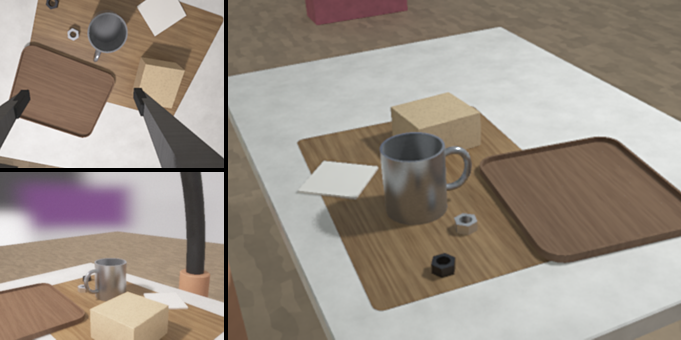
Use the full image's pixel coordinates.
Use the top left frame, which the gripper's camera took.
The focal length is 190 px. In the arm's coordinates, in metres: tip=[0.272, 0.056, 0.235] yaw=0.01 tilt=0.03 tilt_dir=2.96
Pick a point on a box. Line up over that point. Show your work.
Box: at (159, 79)
Spot straight below the gripper: (93, 30)
Offset right in the picture ≈ 0.157 m
Offset up in the picture ≈ -0.109 m
Picture right, in the arm's axes = (cos(yaw), sin(yaw)) = (cos(0.01), sin(0.01)) = (1.000, 0.010)
Picture up, in the arm's axes = (-sin(yaw), cos(yaw)) = (-0.010, 1.000)
Move = offset right * picture right + offset up * picture up = 0.157 * (1.000, 0.010) + (-0.109) * (-0.010, 1.000) = (0.158, -0.107) m
Goal = tip + move = (0.272, 0.056) + (0.158, -0.107) = (0.430, -0.051) m
Distance to move = sqrt(0.158^2 + (-0.107)^2) = 0.191 m
Already lined up (within 0.02 m)? 0.191 >= 0.02, so no
